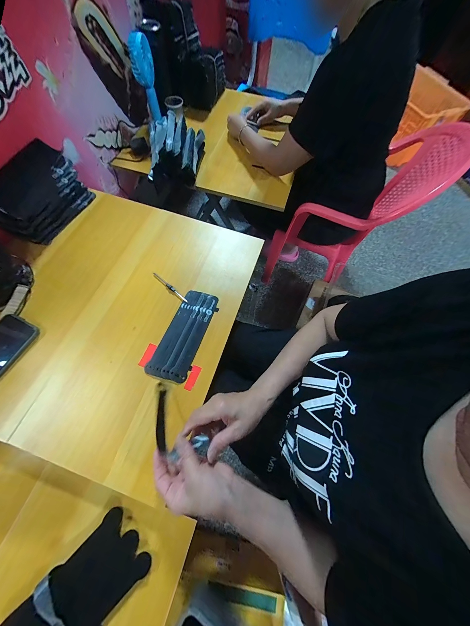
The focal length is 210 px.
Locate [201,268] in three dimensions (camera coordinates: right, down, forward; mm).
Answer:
(-86, -113, 540)

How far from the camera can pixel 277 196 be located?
2.294 ft

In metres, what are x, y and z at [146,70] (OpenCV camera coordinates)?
(-0.265, -0.728, 0.637)

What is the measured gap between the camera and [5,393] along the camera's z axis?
397 millimetres

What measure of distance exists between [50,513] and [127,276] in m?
0.476

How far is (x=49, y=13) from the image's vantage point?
0.463m

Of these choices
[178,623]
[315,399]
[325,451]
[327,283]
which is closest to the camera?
[325,451]

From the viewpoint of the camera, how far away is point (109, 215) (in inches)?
22.33

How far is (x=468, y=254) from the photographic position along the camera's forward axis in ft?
4.503

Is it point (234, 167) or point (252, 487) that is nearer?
point (252, 487)

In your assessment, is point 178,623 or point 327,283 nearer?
point 178,623

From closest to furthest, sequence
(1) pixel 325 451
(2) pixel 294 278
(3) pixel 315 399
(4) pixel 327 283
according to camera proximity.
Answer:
(1) pixel 325 451
(3) pixel 315 399
(4) pixel 327 283
(2) pixel 294 278

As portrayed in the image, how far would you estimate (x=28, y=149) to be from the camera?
49.6cm

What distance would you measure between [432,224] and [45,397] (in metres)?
2.179

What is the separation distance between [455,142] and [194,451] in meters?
1.109

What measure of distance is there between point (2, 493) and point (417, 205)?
1154 mm

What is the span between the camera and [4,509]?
40.1cm

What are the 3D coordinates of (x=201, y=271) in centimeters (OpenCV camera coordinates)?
(-8.4, -10.6, 53.6)

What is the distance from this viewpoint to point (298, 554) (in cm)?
27.5

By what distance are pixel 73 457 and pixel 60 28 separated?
92.3 centimetres

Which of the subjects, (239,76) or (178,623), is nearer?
(178,623)

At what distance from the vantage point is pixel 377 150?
656 millimetres

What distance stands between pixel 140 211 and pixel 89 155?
29.8cm
